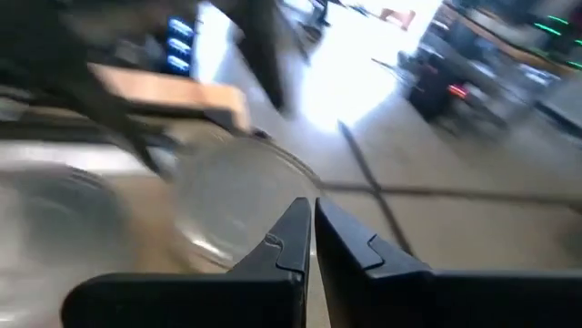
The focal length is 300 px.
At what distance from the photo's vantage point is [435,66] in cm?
306.5

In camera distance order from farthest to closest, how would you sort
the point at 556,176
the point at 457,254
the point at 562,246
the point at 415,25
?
the point at 415,25
the point at 556,176
the point at 562,246
the point at 457,254

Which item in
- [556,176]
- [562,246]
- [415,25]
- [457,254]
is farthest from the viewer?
[415,25]

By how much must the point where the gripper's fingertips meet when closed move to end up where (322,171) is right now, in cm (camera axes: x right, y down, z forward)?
(18.0, 2.7, 168.6)

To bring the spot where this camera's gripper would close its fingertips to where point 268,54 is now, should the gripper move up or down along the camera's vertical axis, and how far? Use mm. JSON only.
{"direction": "up", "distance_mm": 89}

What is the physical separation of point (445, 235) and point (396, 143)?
82.9 cm

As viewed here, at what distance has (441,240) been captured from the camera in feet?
5.667

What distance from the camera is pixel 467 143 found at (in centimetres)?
276.6

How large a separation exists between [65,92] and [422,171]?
2.296 metres

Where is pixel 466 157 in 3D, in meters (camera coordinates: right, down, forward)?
(1.527, -0.059, 2.564)

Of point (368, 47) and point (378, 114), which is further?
point (368, 47)

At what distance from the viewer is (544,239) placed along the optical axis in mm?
2071

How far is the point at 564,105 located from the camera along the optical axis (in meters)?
3.369

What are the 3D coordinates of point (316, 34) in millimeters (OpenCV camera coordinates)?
(305, -1550, 3559)

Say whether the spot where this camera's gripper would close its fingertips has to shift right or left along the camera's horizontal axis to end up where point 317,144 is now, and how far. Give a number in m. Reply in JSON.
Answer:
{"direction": "right", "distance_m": 0.171}

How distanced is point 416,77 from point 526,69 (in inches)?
51.57

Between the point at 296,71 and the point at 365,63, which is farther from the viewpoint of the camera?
the point at 365,63

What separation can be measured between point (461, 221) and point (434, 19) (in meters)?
2.483

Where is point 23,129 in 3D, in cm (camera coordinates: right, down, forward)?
(-34.8, -4.4, 38.4)

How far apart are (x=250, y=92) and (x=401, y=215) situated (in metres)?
1.344

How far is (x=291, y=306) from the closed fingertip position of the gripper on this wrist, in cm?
7.4

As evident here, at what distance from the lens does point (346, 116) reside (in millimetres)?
2393

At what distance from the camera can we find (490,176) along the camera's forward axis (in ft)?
8.072

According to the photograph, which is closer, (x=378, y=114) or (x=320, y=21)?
(x=378, y=114)

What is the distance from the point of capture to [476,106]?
3190 mm

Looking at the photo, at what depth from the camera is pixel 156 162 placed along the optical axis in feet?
0.511

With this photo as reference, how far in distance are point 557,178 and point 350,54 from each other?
2.434m
